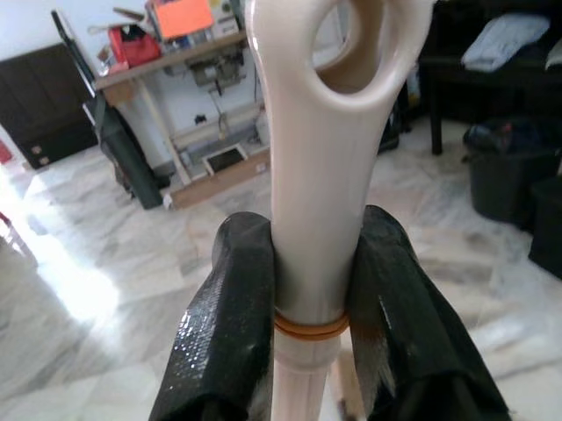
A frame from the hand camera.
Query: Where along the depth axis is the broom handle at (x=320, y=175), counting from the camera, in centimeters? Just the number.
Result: 6.7
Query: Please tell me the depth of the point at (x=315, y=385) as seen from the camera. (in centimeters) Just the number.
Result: 12.0
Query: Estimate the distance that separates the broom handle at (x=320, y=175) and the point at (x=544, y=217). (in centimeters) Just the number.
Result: 109.9
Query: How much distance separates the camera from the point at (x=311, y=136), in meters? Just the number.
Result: 0.063
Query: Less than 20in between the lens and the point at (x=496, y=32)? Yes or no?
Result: No
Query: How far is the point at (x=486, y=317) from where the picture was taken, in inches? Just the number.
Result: 36.8
